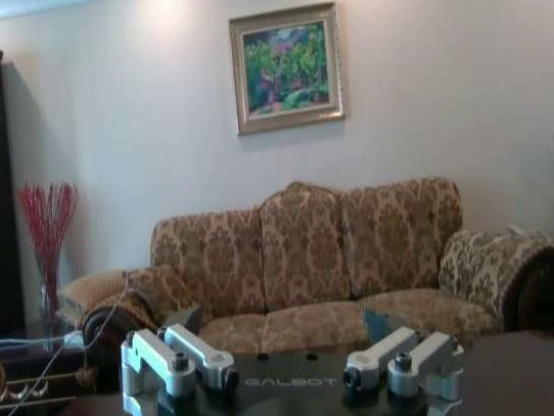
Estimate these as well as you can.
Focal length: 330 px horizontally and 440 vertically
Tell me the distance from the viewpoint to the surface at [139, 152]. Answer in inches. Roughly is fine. 99
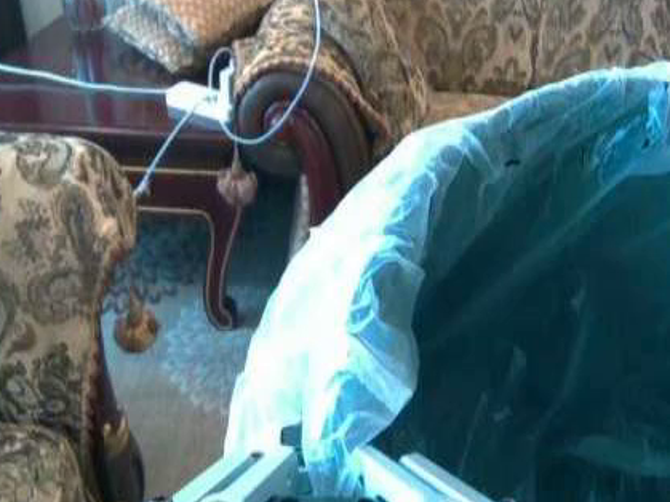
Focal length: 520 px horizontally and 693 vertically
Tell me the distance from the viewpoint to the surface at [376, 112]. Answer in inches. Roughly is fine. 50
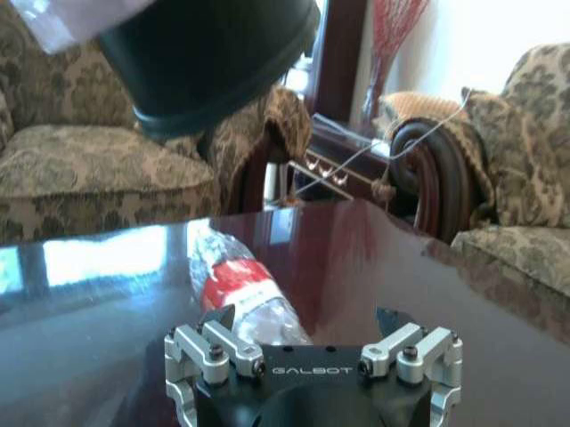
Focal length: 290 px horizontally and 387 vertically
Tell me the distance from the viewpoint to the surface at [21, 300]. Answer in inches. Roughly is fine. 10
